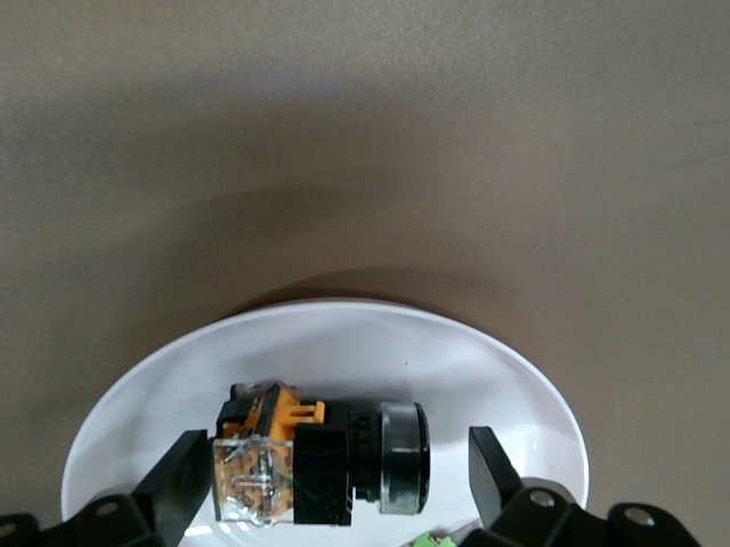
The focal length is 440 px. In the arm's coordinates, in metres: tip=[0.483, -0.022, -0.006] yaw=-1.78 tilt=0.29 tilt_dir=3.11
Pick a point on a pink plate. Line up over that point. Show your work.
Pink plate: at (343, 341)
Spot straight below the gripper: (338, 435)
Gap right in the picture ≈ 0.003 m
Gap up in the picture ≈ 0.043 m
Picture right, in the arm's axes = (cos(yaw), sin(yaw)) = (cos(-1.78), sin(-1.78)) = (-0.208, -0.978)
Picture up, in the arm's axes = (-sin(yaw), cos(yaw)) = (0.978, -0.208)
Move = gap right × picture right + gap up × picture up = 0.003 × (-0.208, -0.978) + 0.043 × (0.978, -0.208) = (0.041, -0.012) m
New position = tip + move = (0.483, -0.022) + (0.041, -0.012) = (0.524, -0.034) m
Distance to move = √(0.041² + (-0.012)²) = 0.043 m
Lined up to begin with (within 0.02 m)? 0.043 ≥ 0.02, so no
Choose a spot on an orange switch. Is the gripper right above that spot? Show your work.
Orange switch: at (308, 460)
Spot straight below the gripper: (338, 435)
Gap right in the picture ≈ -0.009 m
Gap up in the picture ≈ 0.017 m (as if seen from straight overhead; perspective puts the point's pixel below the landing spot)
Picture right, in the arm's axes = (cos(yaw), sin(yaw)) = (cos(-1.78), sin(-1.78)) = (-0.208, -0.978)
Picture up, in the arm's axes = (-sin(yaw), cos(yaw)) = (0.978, -0.208)
Move = gap right × picture right + gap up × picture up = -0.009 × (-0.208, -0.978) + 0.017 × (0.978, -0.208) = (0.018, 0.005) m
New position = tip + move = (0.483, -0.022) + (0.018, 0.005) = (0.501, -0.017) m
Distance to move = √(0.018² + 0.005²) = 0.019 m
Lined up (within 0.02 m)? 0.019 < 0.02, so yes
